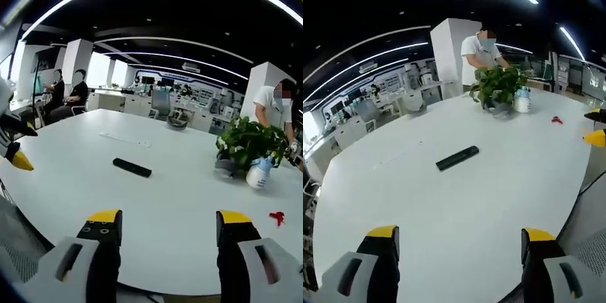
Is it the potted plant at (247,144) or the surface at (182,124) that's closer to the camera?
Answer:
the potted plant at (247,144)
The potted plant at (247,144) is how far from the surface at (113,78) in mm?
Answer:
approx. 5782 millimeters
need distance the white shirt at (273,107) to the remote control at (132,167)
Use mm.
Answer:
approx. 1375 millimeters
